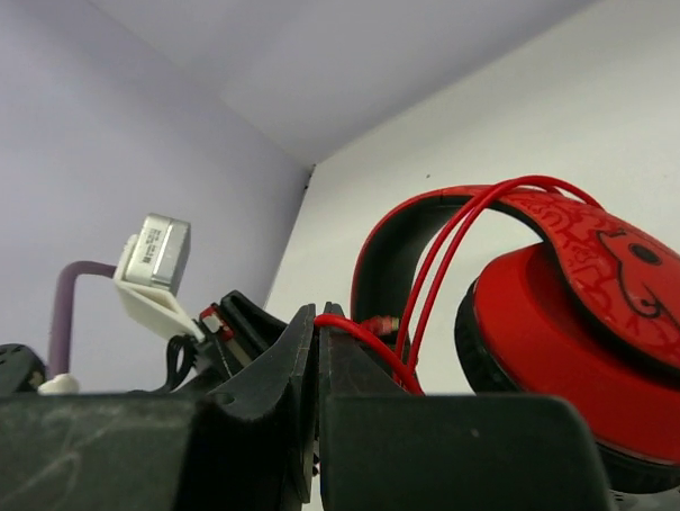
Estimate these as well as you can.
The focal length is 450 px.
camera to the point at column 673, row 229 longer than camera to the point at column 147, row 308? True or false? True
Could you estimate how far the point at column 384, row 260 is from the camera? Tell me briefly. Approximately 0.248 m.
Need the closer of the point at column 443, row 100 and the point at column 350, row 343 to the camera. Tell me briefly. The point at column 350, row 343, it seems.
How far apart are the point at column 673, row 229 and the point at column 147, row 308 in real space, point to point? Tell me briefly. Estimated: 0.353 m.
